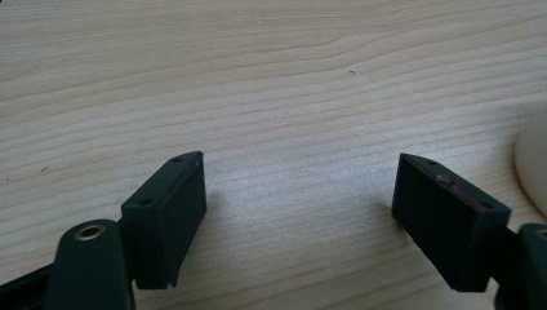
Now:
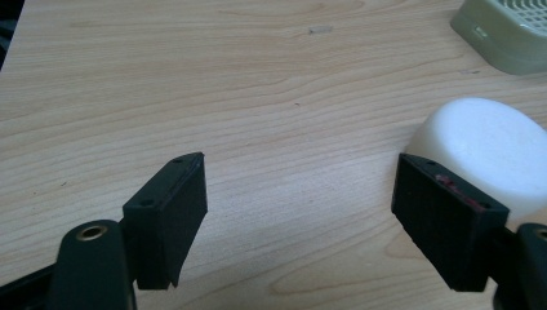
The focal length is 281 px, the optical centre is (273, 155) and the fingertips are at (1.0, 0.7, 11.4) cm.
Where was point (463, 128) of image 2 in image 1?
out of view
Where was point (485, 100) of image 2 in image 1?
out of view
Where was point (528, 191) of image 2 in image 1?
out of view
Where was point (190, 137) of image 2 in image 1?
[208, 113]
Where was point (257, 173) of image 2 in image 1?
[295, 166]
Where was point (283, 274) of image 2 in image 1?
out of view
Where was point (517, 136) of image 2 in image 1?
out of view
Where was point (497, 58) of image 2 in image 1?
out of view
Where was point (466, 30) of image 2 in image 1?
out of view
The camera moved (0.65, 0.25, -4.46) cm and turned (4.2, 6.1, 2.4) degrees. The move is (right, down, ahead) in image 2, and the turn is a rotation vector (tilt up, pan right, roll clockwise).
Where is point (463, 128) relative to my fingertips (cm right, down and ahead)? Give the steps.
Match in image 1: out of view, so can't triangulate
Depth by eye ~ 13.8 cm
Right of the camera = (x - centre x) * depth / focal length = (463 - 273) * 13.8 / 281 = 9.3 cm
Down from the camera = (y - centre y) * depth / focal length = (128 - 155) * 13.8 / 281 = -1.3 cm
Offset = (right, down, depth) - fingertips = (9.3, -1.3, 13.8) - (1.0, 0.7, 11.4) = (8.3, -2.0, 2.4) cm
Between the fingers? no
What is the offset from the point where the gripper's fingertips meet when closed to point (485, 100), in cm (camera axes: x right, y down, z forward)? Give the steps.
Match in image 1: out of view, so can't triangulate
Depth by eye ~ 15.2 cm
Right of the camera = (x - centre x) * depth / focal length = (485 - 273) * 15.2 / 281 = 11.5 cm
Down from the camera = (y - centre y) * depth / focal length = (100 - 155) * 15.2 / 281 = -3.0 cm
Offset = (right, down, depth) - fingertips = (11.5, -3.0, 15.2) - (1.0, 0.7, 11.4) = (10.5, -3.7, 3.8) cm
Between the fingers? no
